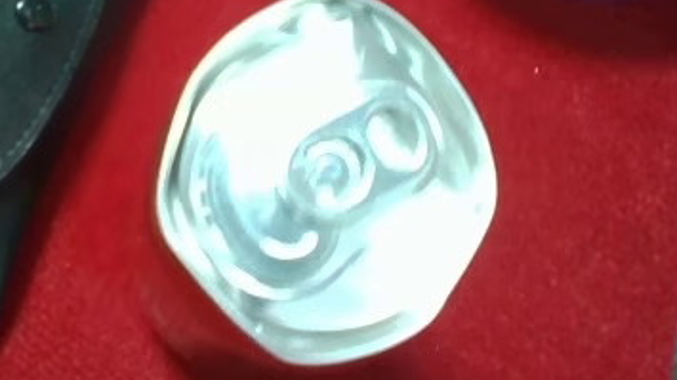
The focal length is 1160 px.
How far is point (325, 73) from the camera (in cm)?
18.2
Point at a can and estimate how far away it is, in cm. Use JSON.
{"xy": [323, 211], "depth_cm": 17.6}
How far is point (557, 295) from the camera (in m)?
0.325
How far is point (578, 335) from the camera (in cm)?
32.3
